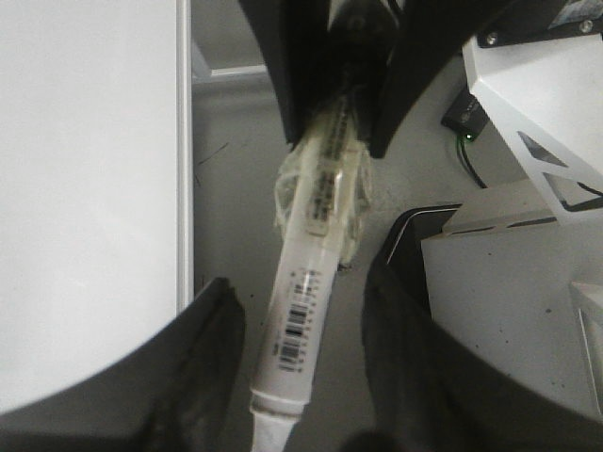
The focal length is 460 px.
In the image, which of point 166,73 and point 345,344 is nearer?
point 166,73

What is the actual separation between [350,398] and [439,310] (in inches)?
13.45

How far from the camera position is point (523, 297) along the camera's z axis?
58.7cm

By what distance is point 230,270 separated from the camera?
1.100 m

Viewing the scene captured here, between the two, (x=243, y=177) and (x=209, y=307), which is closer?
(x=209, y=307)

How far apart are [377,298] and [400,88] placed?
5.1 centimetres

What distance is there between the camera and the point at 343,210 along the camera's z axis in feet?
0.400

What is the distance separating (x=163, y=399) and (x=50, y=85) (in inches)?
13.77

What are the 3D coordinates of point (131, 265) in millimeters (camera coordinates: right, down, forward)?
(-139, 49, 377)

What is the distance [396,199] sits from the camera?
1.105 m

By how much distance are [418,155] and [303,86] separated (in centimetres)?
104.5

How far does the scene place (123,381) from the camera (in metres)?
0.072

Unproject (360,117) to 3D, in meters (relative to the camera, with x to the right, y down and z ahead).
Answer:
(0.016, -0.023, 0.123)

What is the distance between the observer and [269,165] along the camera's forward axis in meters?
1.156

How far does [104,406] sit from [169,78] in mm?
425

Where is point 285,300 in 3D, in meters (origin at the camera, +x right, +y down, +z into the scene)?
(-0.004, 0.023, 0.112)

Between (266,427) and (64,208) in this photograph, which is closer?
(266,427)

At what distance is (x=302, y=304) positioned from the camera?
111 millimetres

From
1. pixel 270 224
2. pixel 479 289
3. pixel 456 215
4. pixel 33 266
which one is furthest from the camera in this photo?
pixel 270 224

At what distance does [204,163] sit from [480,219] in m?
0.679

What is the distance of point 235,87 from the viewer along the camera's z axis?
3.971ft

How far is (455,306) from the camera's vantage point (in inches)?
29.78

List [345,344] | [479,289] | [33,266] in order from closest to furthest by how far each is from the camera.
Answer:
[33,266] → [479,289] → [345,344]
